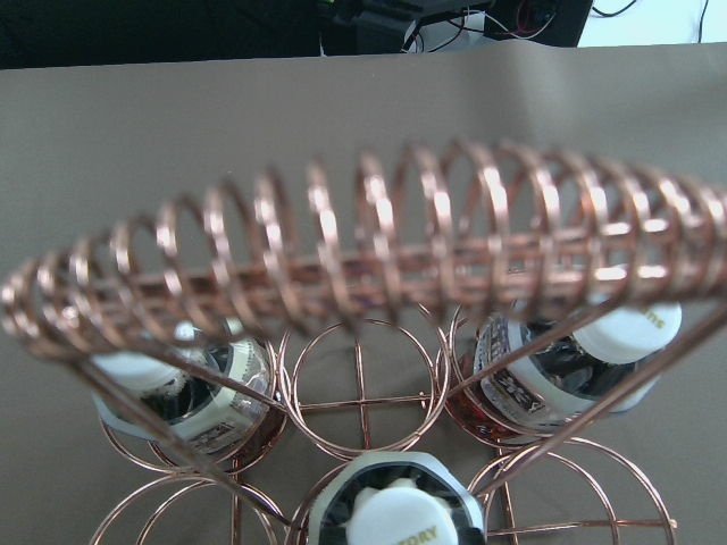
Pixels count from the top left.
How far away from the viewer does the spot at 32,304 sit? 11.1 cm
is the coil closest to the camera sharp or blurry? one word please blurry
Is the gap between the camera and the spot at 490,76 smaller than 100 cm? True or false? true
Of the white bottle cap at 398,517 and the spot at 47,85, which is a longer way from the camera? the spot at 47,85
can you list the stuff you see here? there's a copper-colored wire rack with a coiled handle, three bottles with white caps, a grey surface, and some black equipment and wires at the back.
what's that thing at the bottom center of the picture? it's a bottle with a white cap, seen from above.
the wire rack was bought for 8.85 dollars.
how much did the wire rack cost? the wire rack cost 8.85 dollars.
